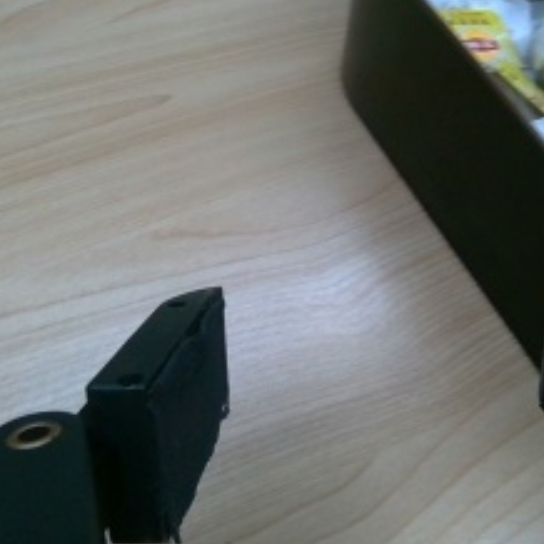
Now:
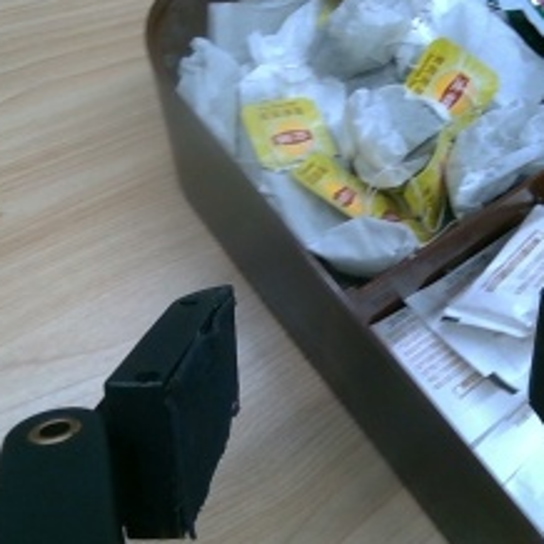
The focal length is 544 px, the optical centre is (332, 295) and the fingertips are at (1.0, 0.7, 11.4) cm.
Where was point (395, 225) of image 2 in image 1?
out of view
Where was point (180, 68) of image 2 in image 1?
out of view
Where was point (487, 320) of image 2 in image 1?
out of view
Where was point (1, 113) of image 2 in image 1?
[175, 5]
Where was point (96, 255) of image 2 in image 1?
[261, 146]
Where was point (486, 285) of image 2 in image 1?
out of view
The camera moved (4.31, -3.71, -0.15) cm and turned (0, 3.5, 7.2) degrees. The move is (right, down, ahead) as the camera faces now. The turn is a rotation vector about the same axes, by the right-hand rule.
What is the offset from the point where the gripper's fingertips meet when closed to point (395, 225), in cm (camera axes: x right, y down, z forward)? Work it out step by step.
In image 1: out of view, so can't triangulate
Depth by eye ≈ 15.3 cm
Right of the camera = (x - centre x) × depth / focal length = (395 - 332) × 15.3 / 544 = 1.8 cm
Down from the camera = (y - centre y) × depth / focal length = (225 - 295) × 15.3 / 544 = -2.0 cm
Offset = (right, down, depth) - fingertips = (1.8, -2.0, 15.3) - (1.0, 0.7, 11.4) = (0.8, -2.7, 3.9) cm
Between the fingers? no
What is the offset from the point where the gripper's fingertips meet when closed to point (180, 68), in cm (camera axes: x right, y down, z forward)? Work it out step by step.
In image 1: out of view, so can't triangulate
Depth by eye ≈ 19.5 cm
Right of the camera = (x - centre x) × depth / focal length = (180 - 332) × 19.5 / 544 = -5.4 cm
Down from the camera = (y - centre y) × depth / focal length = (68 - 295) × 19.5 / 544 = -8.1 cm
Offset = (right, down, depth) - fingertips = (-5.4, -8.1, 19.5) - (1.0, 0.7, 11.4) = (-6.4, -8.8, 8.1) cm
Between the fingers? no
